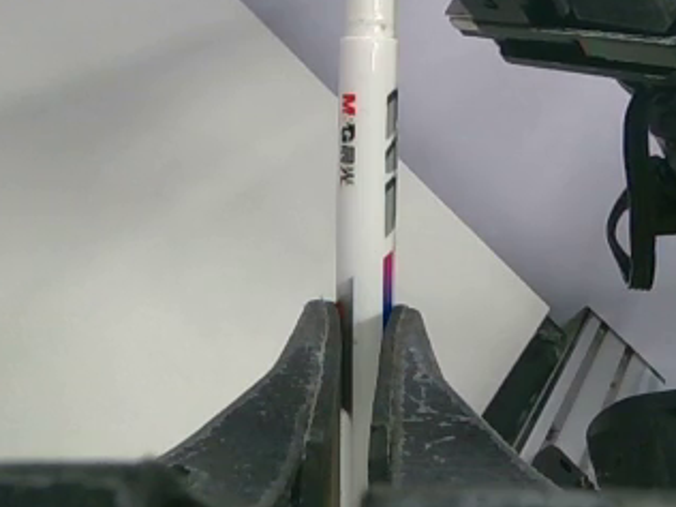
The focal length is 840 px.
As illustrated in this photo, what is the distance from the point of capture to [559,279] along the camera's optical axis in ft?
2.32

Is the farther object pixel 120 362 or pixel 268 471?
pixel 120 362

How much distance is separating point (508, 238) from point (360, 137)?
59.8 centimetres

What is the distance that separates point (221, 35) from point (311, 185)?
154mm

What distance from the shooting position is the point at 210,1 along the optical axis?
68.4cm

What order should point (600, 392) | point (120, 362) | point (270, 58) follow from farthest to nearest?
point (270, 58), point (600, 392), point (120, 362)

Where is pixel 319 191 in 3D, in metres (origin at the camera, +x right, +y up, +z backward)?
(-0.012, 0.044, -0.602)

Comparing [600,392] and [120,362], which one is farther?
[600,392]

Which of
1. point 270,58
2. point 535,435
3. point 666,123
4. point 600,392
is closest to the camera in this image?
point 666,123

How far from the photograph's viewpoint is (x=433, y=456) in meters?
0.08

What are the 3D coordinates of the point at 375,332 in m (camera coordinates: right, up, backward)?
(0.006, -0.013, -0.134)

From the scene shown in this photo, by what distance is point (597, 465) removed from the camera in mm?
398

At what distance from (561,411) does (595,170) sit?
7.76 inches

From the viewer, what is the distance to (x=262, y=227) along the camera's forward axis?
1.762 ft

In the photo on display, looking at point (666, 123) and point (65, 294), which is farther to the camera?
point (65, 294)

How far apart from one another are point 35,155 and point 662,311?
1.611 ft

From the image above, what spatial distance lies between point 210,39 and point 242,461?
59.9 centimetres

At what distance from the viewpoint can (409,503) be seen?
0.113 feet

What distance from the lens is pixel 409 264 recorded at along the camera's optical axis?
1.996 ft

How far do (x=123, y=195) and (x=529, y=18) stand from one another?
34.6 cm

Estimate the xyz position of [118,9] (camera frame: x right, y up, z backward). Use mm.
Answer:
(-154, 173, -602)

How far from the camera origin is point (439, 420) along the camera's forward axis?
9.5 cm

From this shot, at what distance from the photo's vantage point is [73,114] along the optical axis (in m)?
0.51
